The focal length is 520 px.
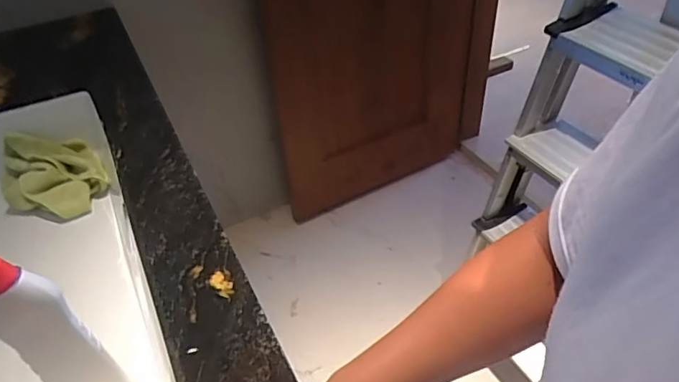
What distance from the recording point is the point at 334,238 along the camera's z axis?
67.34 inches

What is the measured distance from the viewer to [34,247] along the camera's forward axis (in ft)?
2.875

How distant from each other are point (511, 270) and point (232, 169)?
4.459 feet

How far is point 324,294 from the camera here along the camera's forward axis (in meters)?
1.579

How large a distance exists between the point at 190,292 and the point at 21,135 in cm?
56.8

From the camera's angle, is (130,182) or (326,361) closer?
(130,182)

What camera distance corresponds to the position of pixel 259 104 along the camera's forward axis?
154.5 centimetres

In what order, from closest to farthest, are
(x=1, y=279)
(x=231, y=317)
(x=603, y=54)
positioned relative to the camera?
(x=1, y=279)
(x=231, y=317)
(x=603, y=54)

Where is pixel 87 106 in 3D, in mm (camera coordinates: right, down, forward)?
(-464, -156, 967)

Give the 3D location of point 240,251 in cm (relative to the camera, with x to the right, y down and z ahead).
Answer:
(-31.7, 19.2, 166.2)

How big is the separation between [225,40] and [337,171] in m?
0.604

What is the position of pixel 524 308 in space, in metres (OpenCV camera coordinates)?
(0.135, 0.086, 0.380)

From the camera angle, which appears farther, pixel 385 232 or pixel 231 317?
pixel 385 232

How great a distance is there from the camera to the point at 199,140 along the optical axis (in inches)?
63.52

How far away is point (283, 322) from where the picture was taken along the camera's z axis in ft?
4.959

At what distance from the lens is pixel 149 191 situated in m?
0.737

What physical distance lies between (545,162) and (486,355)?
70.4cm

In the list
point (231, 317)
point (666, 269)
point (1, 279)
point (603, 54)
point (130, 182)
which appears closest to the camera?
point (666, 269)

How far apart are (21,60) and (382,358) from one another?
97.1 centimetres

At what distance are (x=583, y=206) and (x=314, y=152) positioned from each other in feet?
4.695

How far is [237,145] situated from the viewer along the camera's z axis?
161.6 cm

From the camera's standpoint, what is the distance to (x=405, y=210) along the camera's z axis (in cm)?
176.7

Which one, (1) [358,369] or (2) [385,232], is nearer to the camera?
(1) [358,369]
